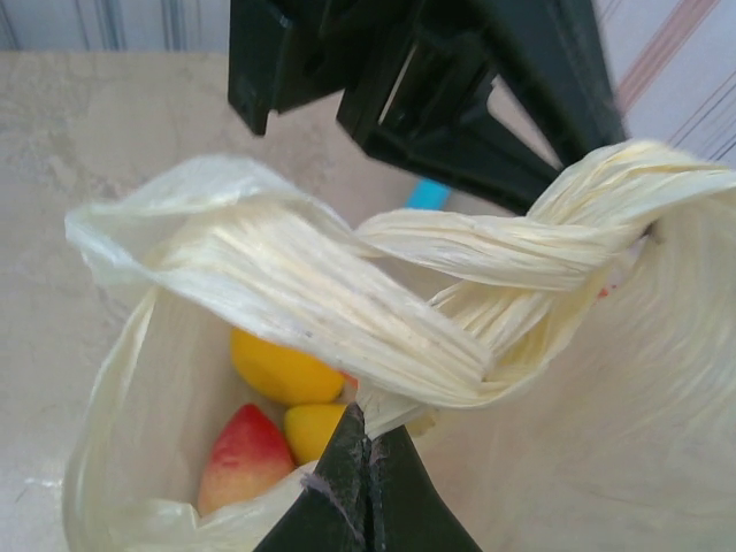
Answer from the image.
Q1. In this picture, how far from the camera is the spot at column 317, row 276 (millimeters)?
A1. Roughly 86 mm from the viewpoint.

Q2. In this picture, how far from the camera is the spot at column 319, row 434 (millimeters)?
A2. Roughly 265 mm from the viewpoint.

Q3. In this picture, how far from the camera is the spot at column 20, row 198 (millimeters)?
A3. Roughly 371 mm from the viewpoint.

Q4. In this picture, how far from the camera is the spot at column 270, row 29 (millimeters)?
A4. Roughly 97 mm from the viewpoint.

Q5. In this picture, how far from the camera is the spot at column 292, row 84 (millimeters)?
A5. Roughly 110 mm from the viewpoint.

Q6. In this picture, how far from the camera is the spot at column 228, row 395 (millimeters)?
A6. Roughly 314 mm from the viewpoint.

